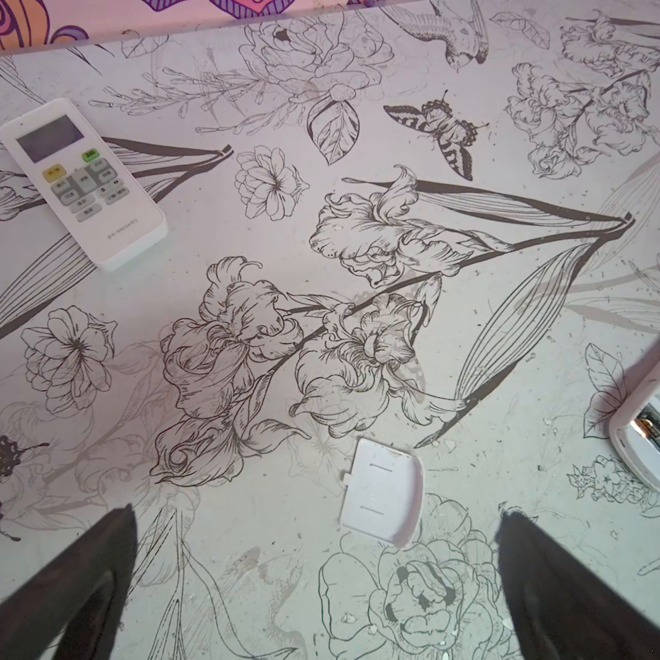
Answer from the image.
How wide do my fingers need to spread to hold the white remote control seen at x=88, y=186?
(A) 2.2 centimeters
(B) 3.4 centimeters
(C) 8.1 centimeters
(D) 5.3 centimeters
D
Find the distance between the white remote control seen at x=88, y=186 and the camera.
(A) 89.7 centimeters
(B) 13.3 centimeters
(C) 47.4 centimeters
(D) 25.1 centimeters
D
